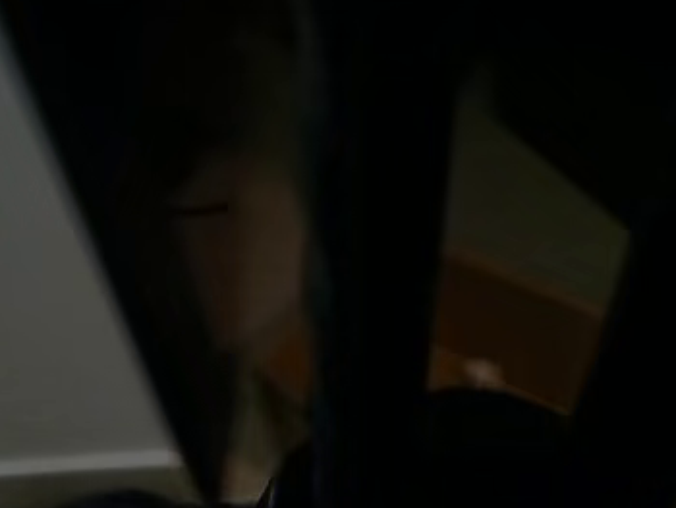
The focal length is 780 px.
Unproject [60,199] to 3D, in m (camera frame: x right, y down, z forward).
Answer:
(-0.241, -0.046, 0.686)

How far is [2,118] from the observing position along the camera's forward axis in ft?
2.10

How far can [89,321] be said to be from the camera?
777mm

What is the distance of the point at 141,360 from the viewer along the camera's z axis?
0.80 m

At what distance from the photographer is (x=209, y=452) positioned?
0.92m

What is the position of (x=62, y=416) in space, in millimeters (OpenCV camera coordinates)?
(-307, 181, 859)

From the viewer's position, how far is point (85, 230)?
0.70 metres

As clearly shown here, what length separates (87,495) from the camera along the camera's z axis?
918mm

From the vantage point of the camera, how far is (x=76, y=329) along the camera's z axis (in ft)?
2.57

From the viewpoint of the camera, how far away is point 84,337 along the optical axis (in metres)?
0.79

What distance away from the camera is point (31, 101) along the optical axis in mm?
626

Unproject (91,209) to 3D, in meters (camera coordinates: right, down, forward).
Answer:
(-0.215, -0.038, 0.686)
